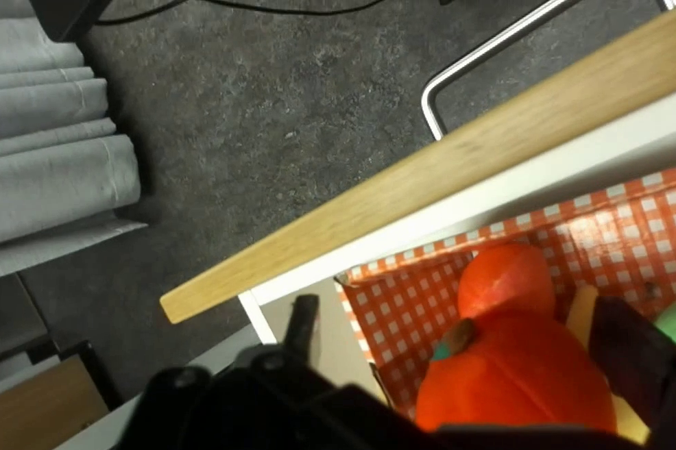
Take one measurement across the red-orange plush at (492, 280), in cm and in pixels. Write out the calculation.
Physical span ≈ 4.3 cm
Endpoints: (459, 281), (551, 279)
Span in pixels = √((551 - 459)² + (281 - 279)²) = 92 px
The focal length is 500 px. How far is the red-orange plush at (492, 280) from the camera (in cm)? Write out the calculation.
Depth = focal length × physical span / span in pixels = 500 × 4.3 / 92 = 23.4 cm
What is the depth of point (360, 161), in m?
1.231
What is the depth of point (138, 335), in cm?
223.1
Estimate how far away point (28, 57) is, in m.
1.457
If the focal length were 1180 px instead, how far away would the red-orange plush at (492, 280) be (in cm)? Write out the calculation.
Depth = focal length × physical span / span in pixels = 1180 × 4.3 / 92 = 55.2 cm
